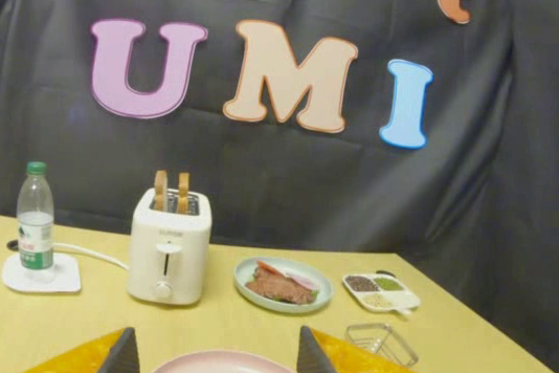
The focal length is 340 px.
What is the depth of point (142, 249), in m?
0.506
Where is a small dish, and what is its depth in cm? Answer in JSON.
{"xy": [240, 270], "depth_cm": 67.6}
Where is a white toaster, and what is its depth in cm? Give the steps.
Location: (170, 236)
Edges: (131, 241), (206, 251)
Span in the image = sqrt((206 - 131)^2 + (251 - 241)^2) = 76 px
True span ≈ 11.8 cm
Depth = focal length * true span / span in the image = 340 * 11.8 / 76 = 52.8 cm
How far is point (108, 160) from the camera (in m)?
0.863
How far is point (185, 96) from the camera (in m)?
0.855
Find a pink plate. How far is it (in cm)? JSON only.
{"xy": [230, 372], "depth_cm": 39.3}
